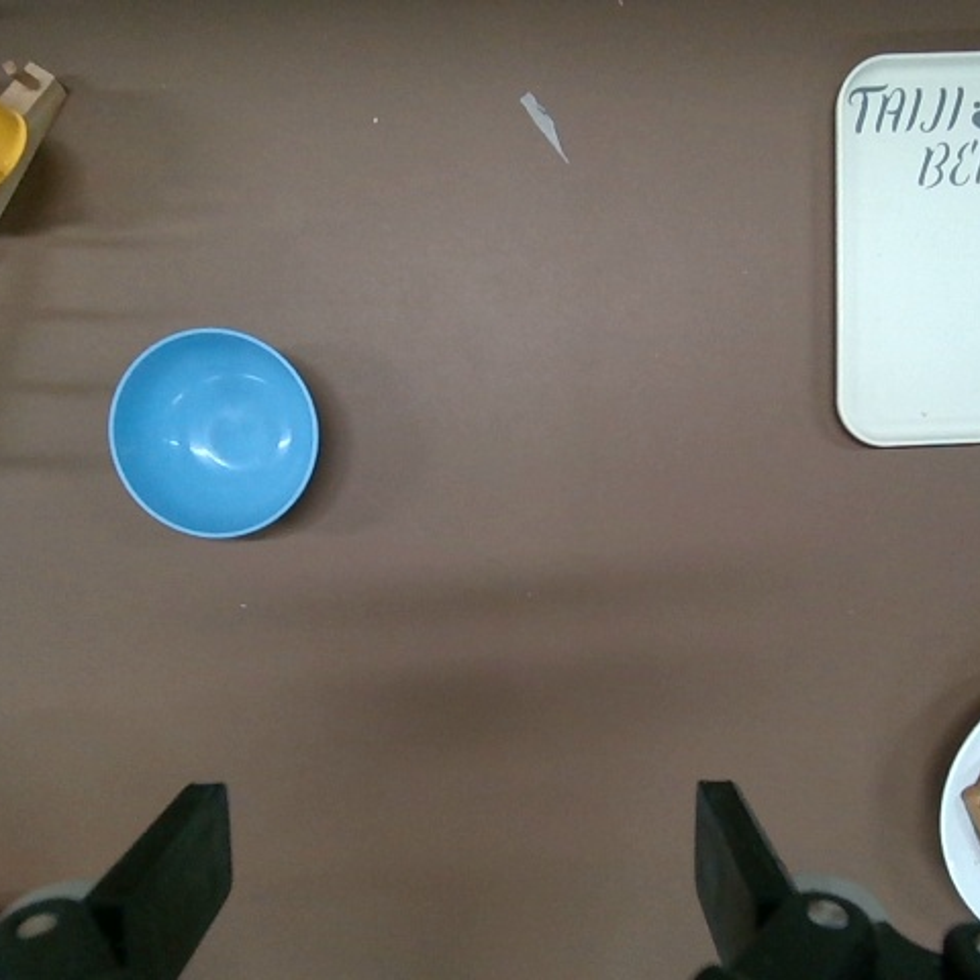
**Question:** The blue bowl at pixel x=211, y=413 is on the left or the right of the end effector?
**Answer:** Left

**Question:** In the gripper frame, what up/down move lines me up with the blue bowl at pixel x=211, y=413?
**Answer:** Up 88 mm

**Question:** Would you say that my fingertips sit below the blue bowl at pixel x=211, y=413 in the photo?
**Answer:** Yes

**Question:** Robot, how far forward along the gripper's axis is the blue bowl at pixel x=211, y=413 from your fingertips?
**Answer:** 385 mm

